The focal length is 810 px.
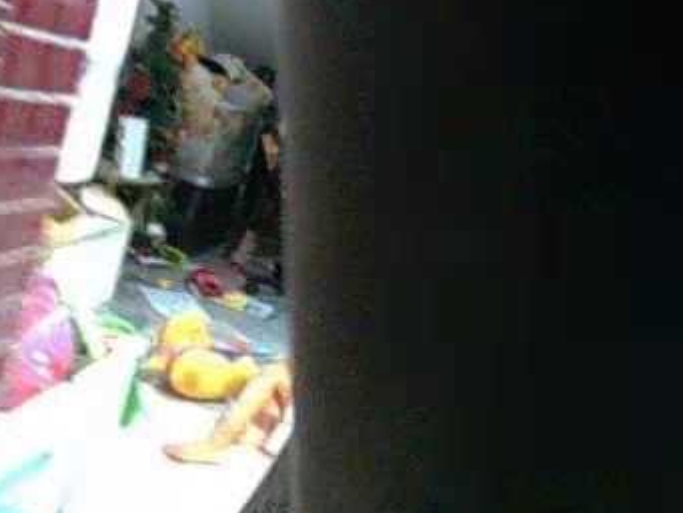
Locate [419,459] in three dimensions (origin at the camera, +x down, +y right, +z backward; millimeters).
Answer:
(16, 6, -62)

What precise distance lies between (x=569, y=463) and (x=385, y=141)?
27 millimetres

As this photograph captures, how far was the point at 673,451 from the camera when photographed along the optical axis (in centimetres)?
5.7

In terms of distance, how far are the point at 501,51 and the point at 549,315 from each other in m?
0.018

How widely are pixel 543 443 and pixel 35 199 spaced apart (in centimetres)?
68.5

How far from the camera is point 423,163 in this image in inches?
2.19

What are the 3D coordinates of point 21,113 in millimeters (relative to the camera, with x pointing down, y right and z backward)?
(-106, -238, -622)

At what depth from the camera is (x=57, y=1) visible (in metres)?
0.614

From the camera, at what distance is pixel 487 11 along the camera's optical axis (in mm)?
53

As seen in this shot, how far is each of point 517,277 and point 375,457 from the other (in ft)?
0.064

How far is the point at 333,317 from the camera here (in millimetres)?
63

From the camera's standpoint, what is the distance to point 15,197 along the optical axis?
0.654 meters

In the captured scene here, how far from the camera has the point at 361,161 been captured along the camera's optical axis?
0.058 m

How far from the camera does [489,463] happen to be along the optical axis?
0.059 metres

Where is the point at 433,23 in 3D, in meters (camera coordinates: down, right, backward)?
(-0.015, 0.006, -0.054)

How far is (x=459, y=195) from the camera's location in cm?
5.5
